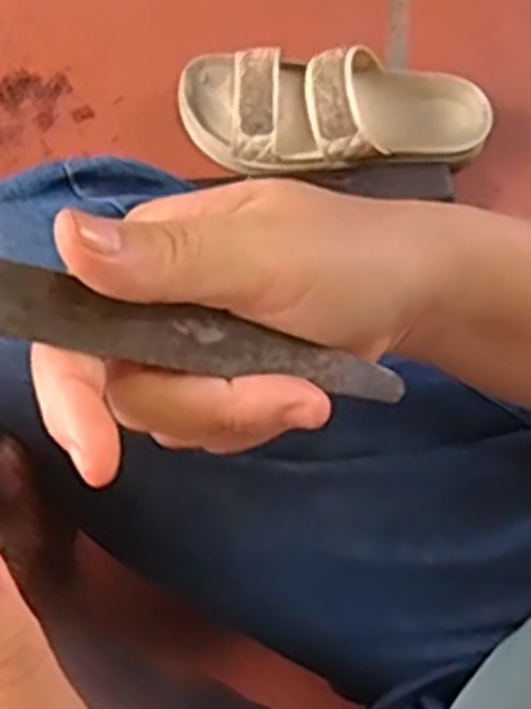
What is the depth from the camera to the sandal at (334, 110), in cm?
71.5
